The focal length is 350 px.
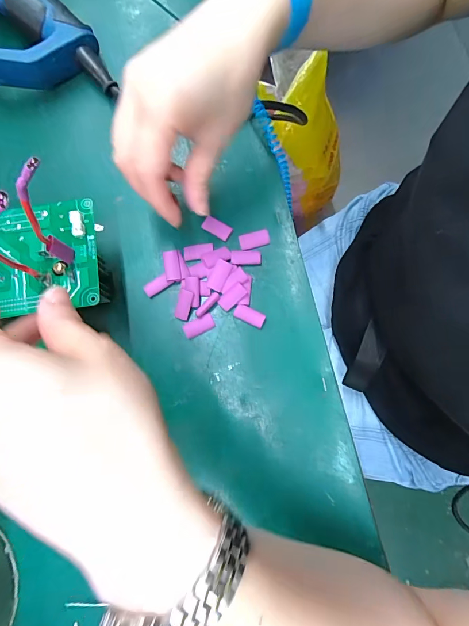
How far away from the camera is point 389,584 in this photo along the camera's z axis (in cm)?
20.0

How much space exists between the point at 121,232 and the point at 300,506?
264mm

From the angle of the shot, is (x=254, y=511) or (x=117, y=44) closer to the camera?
(x=254, y=511)

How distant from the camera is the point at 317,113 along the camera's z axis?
1.828 feet

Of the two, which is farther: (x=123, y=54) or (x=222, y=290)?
(x=123, y=54)

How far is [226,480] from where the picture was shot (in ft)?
0.861

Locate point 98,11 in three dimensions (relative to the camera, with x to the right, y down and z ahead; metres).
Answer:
(-0.136, -0.301, 0.347)

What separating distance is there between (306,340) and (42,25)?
0.359 metres

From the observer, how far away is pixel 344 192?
3.980 feet

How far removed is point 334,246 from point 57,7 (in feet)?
1.226

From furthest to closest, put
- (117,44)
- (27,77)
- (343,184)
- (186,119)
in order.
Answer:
(343,184), (117,44), (27,77), (186,119)

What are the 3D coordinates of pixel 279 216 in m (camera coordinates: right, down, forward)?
(0.039, -0.084, 0.304)

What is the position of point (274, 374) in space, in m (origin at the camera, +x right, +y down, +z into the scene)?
(0.032, 0.049, 0.276)

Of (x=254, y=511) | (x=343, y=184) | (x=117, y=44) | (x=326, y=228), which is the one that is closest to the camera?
(x=254, y=511)

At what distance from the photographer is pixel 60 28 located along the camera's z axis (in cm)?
30.2

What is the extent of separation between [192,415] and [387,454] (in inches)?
10.21

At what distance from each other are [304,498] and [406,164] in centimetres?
122.0

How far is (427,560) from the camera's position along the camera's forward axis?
913mm

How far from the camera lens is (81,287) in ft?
0.788

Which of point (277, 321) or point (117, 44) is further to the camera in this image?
point (117, 44)

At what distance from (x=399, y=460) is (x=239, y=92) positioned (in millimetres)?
402

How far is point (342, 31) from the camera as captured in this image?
0.262 m

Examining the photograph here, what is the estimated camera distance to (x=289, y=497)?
259 mm
